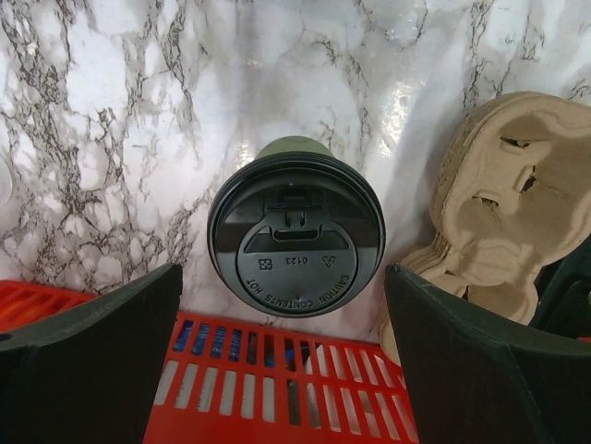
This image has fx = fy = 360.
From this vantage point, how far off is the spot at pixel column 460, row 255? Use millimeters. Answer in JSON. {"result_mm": 246}
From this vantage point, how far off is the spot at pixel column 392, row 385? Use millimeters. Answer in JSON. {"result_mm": 307}
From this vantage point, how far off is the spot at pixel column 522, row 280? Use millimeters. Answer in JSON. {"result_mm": 255}
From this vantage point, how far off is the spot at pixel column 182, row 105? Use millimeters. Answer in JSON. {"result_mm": 255}
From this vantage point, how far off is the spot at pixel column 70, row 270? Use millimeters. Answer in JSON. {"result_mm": 316}
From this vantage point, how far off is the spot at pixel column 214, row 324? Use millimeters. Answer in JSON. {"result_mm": 322}
